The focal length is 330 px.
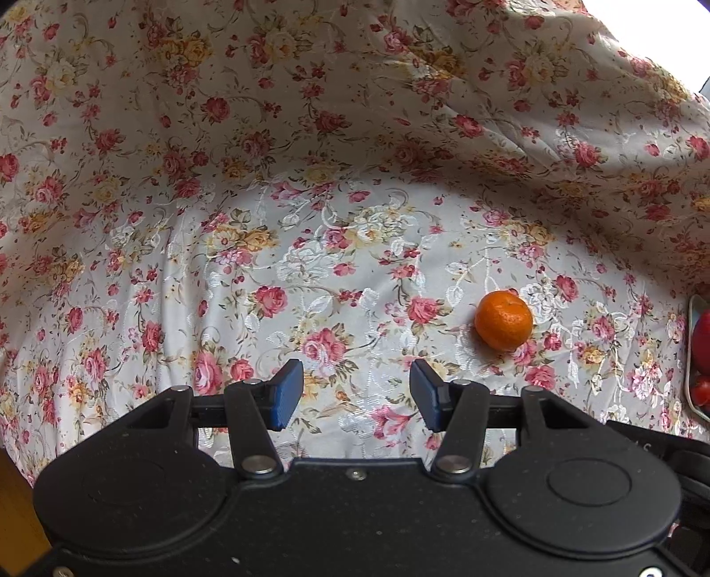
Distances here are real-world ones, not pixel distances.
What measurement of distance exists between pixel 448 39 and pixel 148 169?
30.6cm

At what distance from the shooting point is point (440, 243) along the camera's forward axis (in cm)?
26.6

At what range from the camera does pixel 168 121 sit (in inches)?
9.75

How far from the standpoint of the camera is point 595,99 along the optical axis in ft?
0.65

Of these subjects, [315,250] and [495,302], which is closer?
[495,302]

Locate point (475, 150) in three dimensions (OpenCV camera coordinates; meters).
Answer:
(0.103, -0.122, 0.259)

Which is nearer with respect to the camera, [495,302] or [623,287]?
[495,302]

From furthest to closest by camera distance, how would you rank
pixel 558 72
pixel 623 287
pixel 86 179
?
pixel 623 287 > pixel 86 179 > pixel 558 72

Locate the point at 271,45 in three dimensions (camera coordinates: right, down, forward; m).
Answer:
(-0.073, -0.204, 0.216)

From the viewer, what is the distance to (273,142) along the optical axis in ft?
0.97

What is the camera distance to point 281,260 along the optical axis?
0.854 feet

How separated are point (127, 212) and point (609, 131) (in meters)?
0.47

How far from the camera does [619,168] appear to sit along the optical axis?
0.676 feet

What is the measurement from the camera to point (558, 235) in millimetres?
278

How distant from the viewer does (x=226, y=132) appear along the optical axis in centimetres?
28.2

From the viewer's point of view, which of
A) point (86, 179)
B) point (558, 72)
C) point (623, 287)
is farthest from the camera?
point (623, 287)

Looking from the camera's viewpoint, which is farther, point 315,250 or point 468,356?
point 315,250

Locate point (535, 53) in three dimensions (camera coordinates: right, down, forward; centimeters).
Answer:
(14.2, -18.9, 18.8)

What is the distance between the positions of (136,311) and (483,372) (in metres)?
0.28

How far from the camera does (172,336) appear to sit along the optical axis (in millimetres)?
222

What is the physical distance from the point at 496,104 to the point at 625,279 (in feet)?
0.73

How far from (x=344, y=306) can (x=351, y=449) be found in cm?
10.2

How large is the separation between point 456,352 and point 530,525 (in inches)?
7.78
